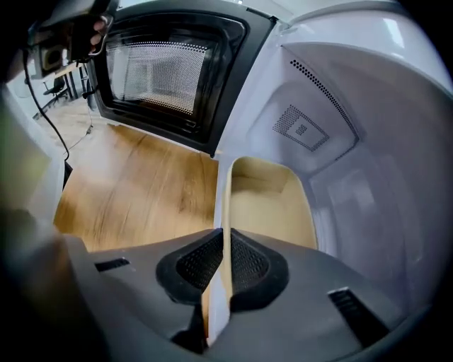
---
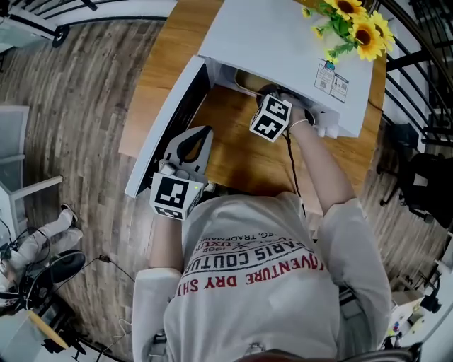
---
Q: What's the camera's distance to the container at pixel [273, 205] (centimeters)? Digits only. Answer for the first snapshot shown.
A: 15.5
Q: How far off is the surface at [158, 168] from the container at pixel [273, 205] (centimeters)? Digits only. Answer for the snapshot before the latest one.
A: 20.5
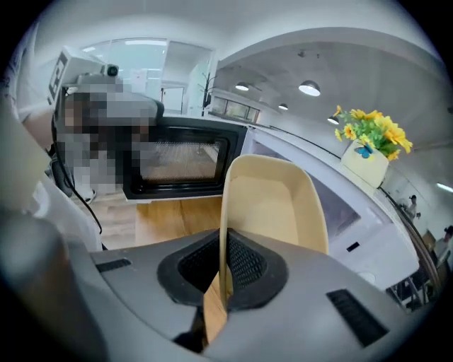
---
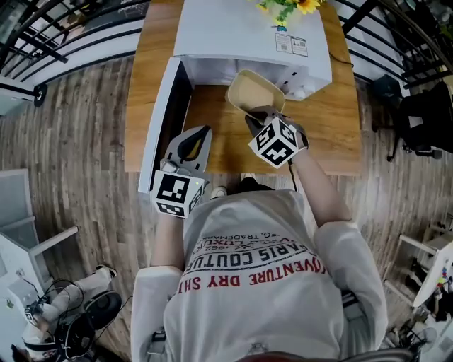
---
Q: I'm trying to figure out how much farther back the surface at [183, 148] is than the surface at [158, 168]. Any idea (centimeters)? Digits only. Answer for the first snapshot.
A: 3.7
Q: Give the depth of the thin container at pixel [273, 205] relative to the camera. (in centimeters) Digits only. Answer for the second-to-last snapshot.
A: 15.8
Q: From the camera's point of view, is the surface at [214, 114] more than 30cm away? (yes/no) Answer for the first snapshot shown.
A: no
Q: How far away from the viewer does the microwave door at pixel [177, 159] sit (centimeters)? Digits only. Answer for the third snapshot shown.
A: 24.6
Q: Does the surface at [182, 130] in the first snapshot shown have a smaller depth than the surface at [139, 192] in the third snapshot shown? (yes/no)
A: yes
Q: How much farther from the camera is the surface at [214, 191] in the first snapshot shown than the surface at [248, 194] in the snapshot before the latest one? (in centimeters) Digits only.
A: 3.2
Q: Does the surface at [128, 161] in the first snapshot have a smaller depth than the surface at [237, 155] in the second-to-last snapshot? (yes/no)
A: yes
